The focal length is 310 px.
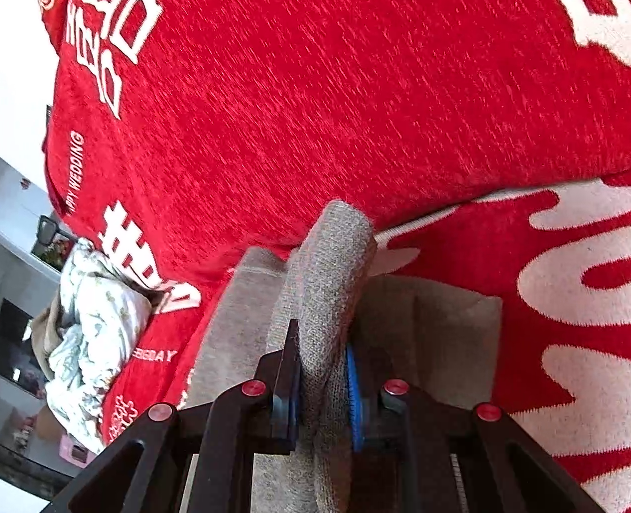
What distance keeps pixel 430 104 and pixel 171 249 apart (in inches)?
15.40

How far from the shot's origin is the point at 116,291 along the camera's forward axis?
652 mm

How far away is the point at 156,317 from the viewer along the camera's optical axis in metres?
0.691

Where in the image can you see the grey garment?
[330, 280]

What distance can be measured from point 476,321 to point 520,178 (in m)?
0.098

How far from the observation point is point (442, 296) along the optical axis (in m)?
0.177

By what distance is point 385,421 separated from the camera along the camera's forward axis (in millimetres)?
71

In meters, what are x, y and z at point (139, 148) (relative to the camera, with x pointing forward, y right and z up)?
(0.312, -0.215, 0.130)

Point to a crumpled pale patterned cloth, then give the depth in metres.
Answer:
(91, 310), 0.650 metres

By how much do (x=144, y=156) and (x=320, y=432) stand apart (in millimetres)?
352

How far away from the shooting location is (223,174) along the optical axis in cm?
26.0

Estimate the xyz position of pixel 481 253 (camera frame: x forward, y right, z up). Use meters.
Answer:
(0.194, 0.117, 0.002)

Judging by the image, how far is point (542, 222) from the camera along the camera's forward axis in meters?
0.168

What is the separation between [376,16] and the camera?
0.408 feet

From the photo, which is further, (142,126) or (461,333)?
(142,126)

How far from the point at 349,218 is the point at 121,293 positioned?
73.6 cm

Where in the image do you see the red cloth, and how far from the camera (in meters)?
(330, 61), 0.154 meters

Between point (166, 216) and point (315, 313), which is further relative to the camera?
point (166, 216)

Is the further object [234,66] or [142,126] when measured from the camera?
[142,126]

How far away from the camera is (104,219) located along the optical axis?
1.972 ft
